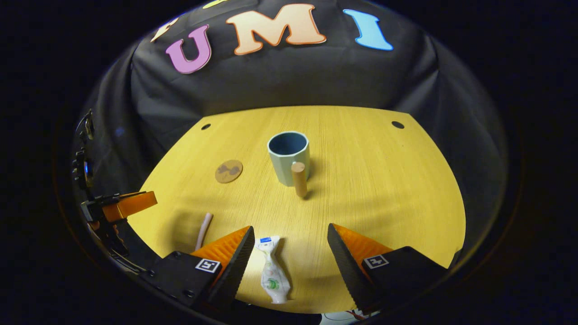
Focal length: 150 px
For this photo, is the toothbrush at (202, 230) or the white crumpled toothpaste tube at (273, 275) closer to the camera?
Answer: The white crumpled toothpaste tube.
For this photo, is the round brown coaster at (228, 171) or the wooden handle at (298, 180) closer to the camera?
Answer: The wooden handle.
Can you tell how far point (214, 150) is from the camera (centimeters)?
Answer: 45.4 centimeters.
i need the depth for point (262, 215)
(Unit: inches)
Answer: 10.7 inches.
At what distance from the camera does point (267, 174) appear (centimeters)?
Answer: 34.8 centimeters.
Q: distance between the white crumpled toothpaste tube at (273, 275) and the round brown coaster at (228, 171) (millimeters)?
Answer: 306 millimeters.
